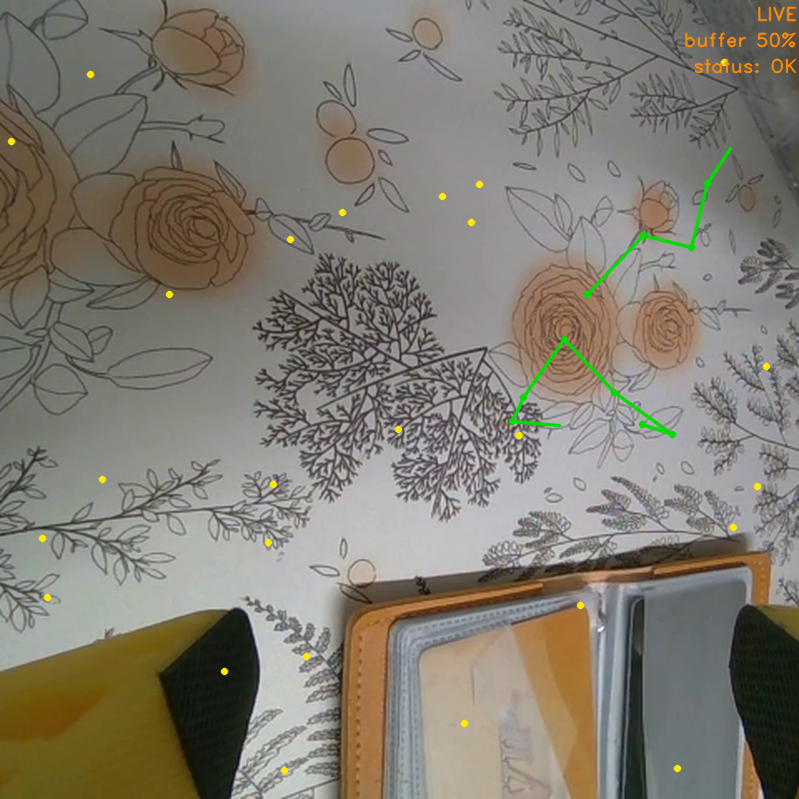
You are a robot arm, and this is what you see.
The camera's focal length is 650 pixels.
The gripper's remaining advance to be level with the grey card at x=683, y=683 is 8 centimetres.
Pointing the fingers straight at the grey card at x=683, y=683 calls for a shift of 6 centimetres right and 10 centimetres down.
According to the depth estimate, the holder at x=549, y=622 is 18 centimetres from the camera.
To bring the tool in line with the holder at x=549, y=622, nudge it right.
